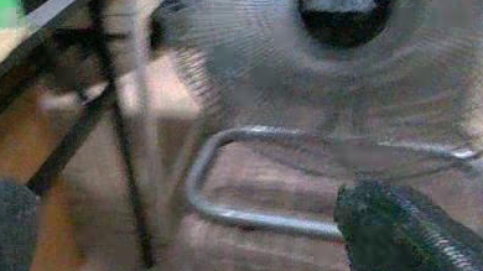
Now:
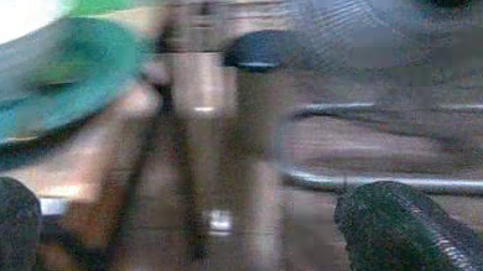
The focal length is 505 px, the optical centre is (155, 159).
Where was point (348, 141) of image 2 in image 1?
[268, 168]
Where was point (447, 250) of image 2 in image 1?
on the gripper
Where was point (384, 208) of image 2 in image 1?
on the gripper
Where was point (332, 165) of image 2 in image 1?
[241, 197]
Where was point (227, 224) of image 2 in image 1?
hidden
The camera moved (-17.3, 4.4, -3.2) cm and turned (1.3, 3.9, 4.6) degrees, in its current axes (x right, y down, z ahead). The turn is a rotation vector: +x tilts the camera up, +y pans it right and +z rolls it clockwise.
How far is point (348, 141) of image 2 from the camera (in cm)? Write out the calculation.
In image 1: (268, 168)
Lens distortion: small
With the camera's turn undone = (268, 168) rotated by (-1.3, -3.9, -4.6) degrees = (233, 172)
Shift in x = 233 - 348 = -115 px
Pixels from centre = 233 - 155 = 78 px
Depth = (focal length * move right - pixels from centre * move ahead) / shift = (505 * (-17.3) - 78 * (-3.2)) / (-115) = (-8736.5 - (-249.6)) / (-115) = -8486.9 / (-115) = 73.8 cm
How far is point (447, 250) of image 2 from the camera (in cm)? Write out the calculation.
In image 1: it moves with the camera, so can't triangulate
Depth ~ 6.9 cm
